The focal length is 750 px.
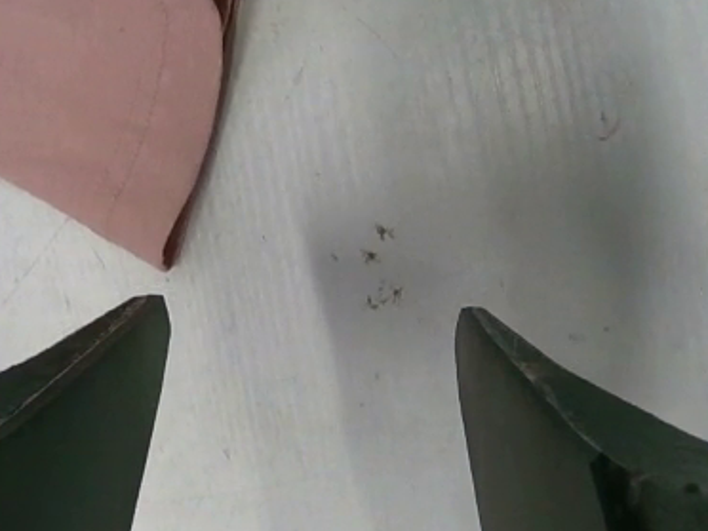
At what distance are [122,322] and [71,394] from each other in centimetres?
2.9

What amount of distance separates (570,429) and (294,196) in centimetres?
12.0

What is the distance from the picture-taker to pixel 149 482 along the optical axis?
9.31 inches

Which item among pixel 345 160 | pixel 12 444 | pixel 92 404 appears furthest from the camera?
pixel 345 160

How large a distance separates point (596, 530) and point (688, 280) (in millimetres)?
104

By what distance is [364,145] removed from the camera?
0.600ft

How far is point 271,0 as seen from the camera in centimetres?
18.4

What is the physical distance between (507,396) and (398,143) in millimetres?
88

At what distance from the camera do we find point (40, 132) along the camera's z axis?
222 millimetres

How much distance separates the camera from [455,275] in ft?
0.593

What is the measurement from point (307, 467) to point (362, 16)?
0.121 metres

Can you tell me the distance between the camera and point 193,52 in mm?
191

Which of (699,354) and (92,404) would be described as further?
(699,354)

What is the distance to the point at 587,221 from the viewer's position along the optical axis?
16.6 cm

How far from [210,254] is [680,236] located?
0.120 meters

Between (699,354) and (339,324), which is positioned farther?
(339,324)

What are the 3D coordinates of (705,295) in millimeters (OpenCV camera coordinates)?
(74, 6, 160)

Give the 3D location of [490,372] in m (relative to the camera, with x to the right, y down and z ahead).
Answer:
(0.021, 0.016, 0.118)

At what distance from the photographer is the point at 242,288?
20.6 centimetres

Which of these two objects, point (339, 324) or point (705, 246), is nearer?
point (705, 246)

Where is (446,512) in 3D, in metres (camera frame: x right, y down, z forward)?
(0.024, 0.063, 0.195)

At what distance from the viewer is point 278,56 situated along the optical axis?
0.614ft

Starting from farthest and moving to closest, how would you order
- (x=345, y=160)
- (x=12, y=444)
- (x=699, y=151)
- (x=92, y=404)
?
(x=345, y=160)
(x=699, y=151)
(x=92, y=404)
(x=12, y=444)
